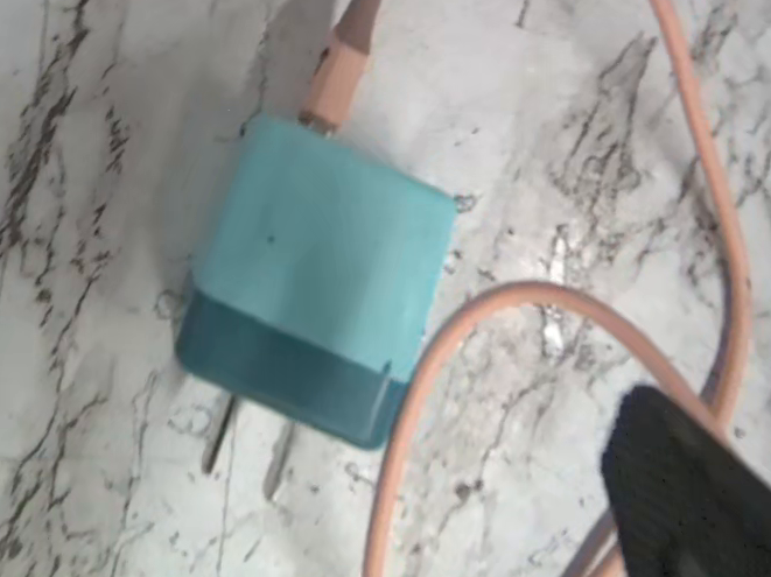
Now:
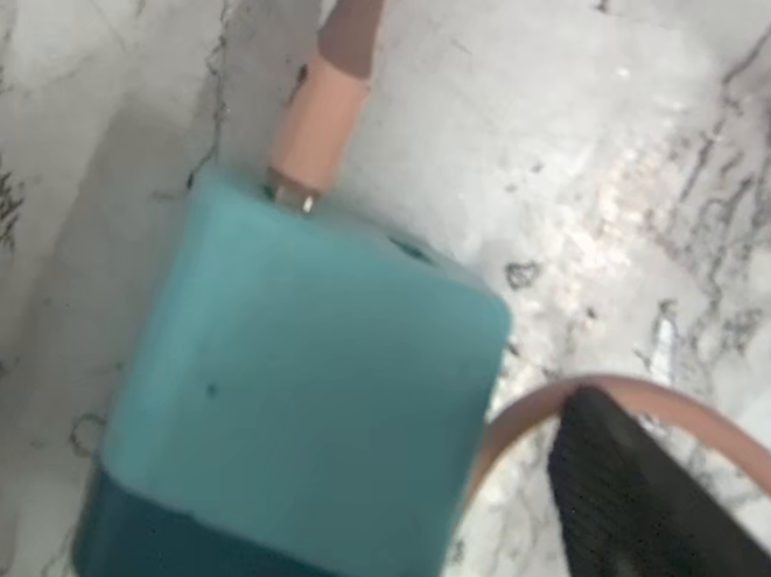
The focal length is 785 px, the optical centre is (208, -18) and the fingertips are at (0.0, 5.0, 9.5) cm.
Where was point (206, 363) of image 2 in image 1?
[266, 222]
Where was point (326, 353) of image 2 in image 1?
[341, 221]
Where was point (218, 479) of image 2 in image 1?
[274, 295]
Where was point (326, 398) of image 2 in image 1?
[341, 248]
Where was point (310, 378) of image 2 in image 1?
[332, 236]
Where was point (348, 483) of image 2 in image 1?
[355, 302]
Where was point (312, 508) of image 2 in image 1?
[333, 318]
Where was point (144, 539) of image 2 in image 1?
[225, 332]
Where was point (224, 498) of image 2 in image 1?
[278, 307]
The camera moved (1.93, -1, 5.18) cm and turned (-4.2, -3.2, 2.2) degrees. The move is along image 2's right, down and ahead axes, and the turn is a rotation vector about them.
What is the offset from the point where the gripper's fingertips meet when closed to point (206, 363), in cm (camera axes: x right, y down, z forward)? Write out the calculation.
Match in image 1: (266, 222)
Lens distortion: small
Without the rotation = (266, 222) rotated by (4.2, 3.2, -2.2) degrees = (317, 158)
Shift in y = 158 - 363 = -205 px
Pixels from centre = 158 - (-18) = 176 px
Depth = (focal length · move down - pixels from centre · move ahead) / shift = (785 · (-1) - 176 · 5.18) / (-205) = (-785 - 911.68) / (-205) = -1696.68 / (-205) = 8.3 cm
Right of the camera ≈ 0.0 cm
Down from the camera ≈ 3.8 cm
From the fingertips = (right, down, depth) - fingertips = (0.0, 3.8, 8.3) - (0.0, 5.0, 9.5) = (0.0, -1.2, -1.2) cm
Is that point where the fingertips would close? maybe
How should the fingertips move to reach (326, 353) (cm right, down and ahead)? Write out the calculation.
Match in image 1: (341, 221)
Lens distortion: small
Without the rotation = (341, 221) rotated by (4.2, 3.2, -2.2) degrees = (392, 156)
Shift in y = 156 - 353 = -197 px
Pixels from centre = 156 - (-18) = 174 px
Depth = (focal length · move down - pixels from centre · move ahead) / shift = (785 · (-1) - 174 · 5.18) / (-197) = (-785 - 901.32) / (-197) = -1686.32 / (-197) = 8.6 cm
Right of the camera ≈ 1.3 cm
Down from the camera ≈ 3.8 cm
From the fingertips = (right, down, depth) - fingertips = (1.3, 3.8, 8.6) - (0.0, 5.0, 9.5) = (1.3, -1.2, -0.9) cm
Is that point where the fingertips would close? maybe
